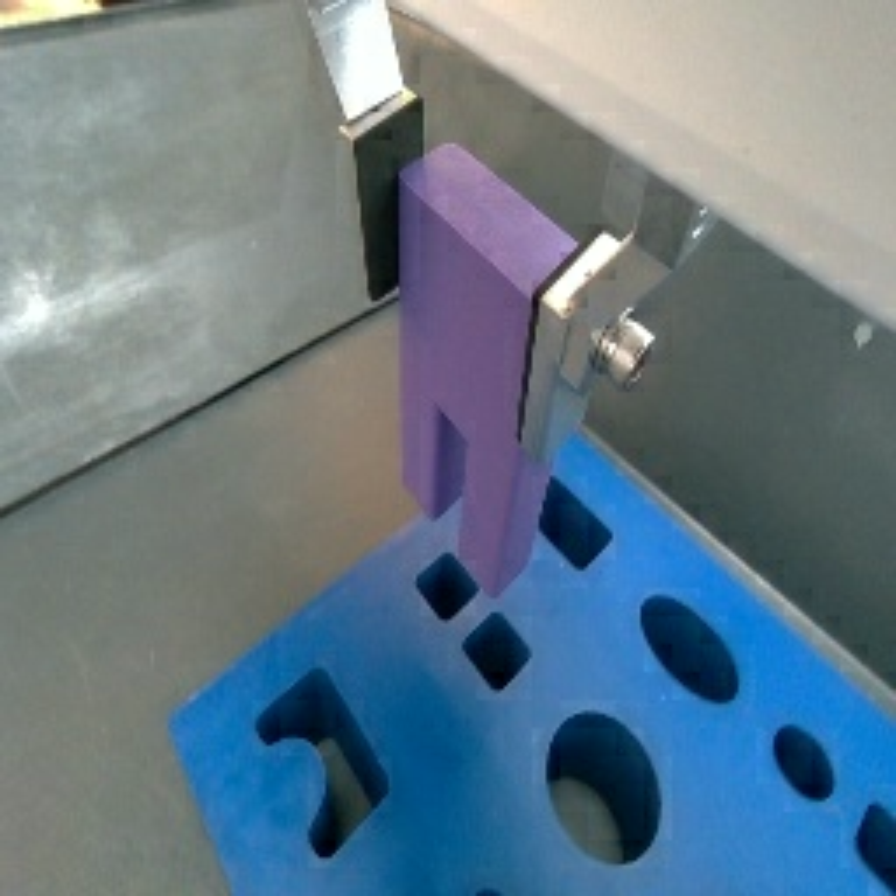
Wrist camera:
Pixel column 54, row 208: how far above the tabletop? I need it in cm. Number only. 9.0
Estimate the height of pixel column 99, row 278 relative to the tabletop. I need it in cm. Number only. 6.2
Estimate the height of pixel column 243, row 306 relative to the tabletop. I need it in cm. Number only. 3.0
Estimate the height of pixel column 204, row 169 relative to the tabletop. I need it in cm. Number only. 8.6
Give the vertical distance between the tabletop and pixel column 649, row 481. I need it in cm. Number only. 0.0
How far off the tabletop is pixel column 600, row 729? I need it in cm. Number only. 4.0
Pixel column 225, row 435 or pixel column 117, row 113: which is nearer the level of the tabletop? pixel column 225, row 435
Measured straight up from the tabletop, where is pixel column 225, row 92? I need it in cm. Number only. 11.3
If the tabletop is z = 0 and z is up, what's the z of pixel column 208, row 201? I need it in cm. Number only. 7.4
